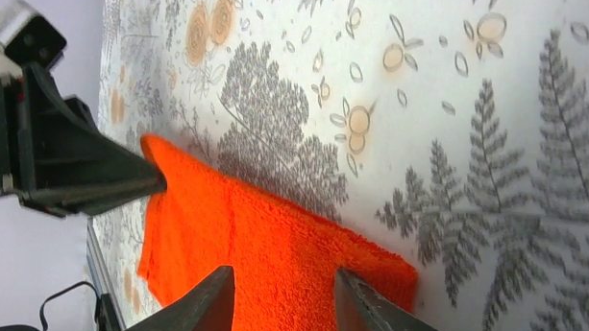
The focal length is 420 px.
Please estimate the fingertips' distance from the orange-red towel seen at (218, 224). Measure in millimetres.
86 mm
